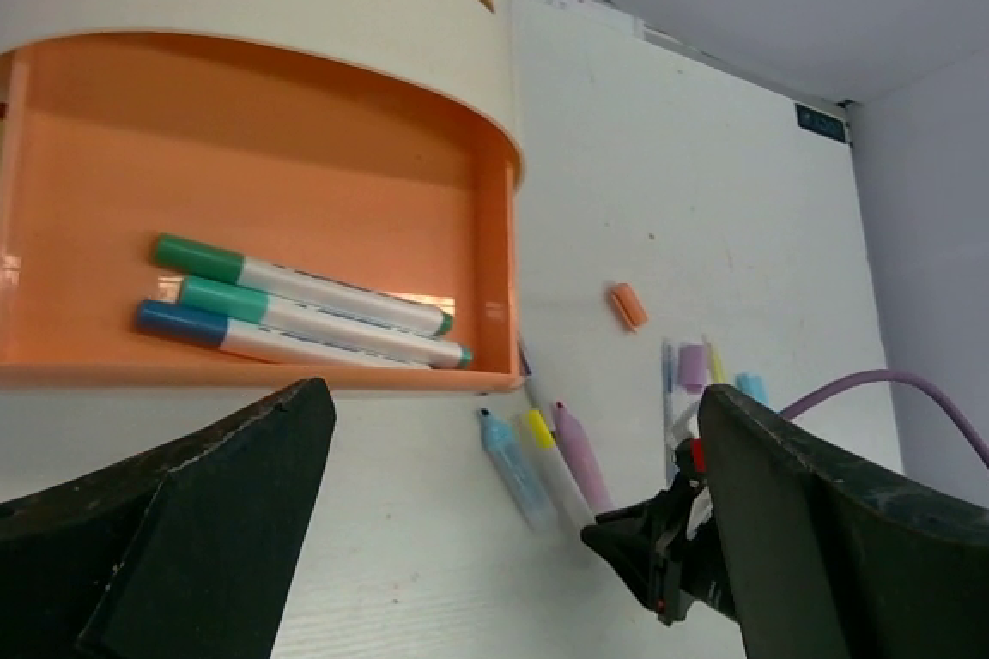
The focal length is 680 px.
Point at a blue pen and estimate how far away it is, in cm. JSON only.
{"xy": [498, 438], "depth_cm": 50.5}
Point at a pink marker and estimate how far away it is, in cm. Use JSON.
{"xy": [574, 443], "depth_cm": 54.3}
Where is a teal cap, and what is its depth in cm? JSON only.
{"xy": [230, 301], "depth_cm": 25.5}
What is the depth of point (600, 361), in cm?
58.8
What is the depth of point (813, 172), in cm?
83.7
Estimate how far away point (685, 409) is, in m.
0.64
